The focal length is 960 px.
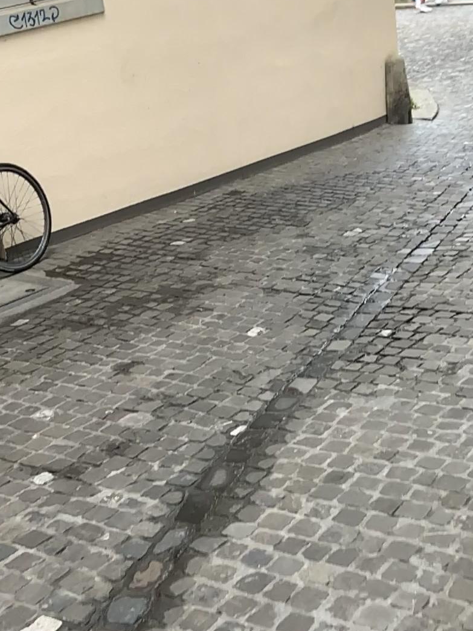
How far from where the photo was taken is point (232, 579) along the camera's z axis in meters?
2.74

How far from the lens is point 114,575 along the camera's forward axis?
2845 mm

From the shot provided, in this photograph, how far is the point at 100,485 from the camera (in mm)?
3397

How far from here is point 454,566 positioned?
2.64 m

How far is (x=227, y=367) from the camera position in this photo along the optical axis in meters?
4.31

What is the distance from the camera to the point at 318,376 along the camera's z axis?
407 cm

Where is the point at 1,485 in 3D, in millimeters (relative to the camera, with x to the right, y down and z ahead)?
(-834, 604, 3483)

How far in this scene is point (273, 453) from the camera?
3454 mm

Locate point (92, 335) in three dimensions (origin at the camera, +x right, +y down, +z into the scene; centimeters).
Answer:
(-73, 10, 492)

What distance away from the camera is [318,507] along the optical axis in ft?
10.0

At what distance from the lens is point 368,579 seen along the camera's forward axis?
2.64 metres
